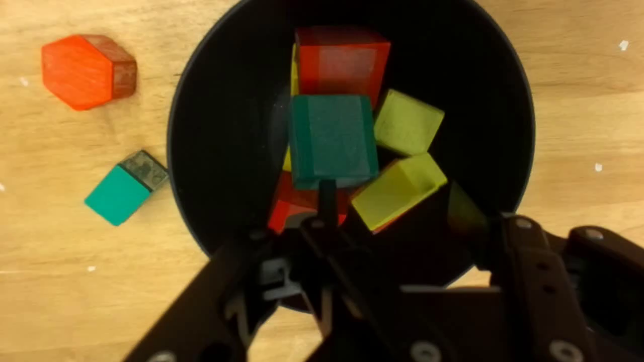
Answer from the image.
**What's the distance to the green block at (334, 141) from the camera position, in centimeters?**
About 16 cm.

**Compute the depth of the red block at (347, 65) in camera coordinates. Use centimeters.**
About 17 cm.

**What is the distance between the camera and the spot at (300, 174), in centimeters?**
About 16 cm.

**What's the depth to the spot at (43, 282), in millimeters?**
About 263 mm.

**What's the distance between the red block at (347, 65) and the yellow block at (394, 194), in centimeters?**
About 7 cm.

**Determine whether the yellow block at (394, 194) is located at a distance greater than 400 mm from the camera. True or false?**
False.

